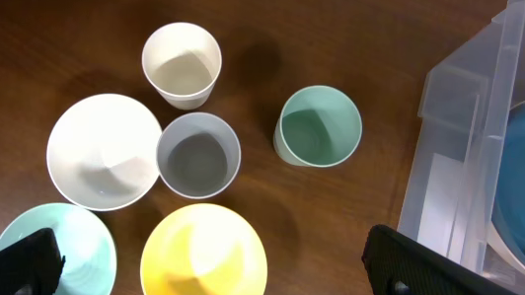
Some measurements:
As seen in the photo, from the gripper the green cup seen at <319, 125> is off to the right.
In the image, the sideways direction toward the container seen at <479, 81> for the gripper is right.
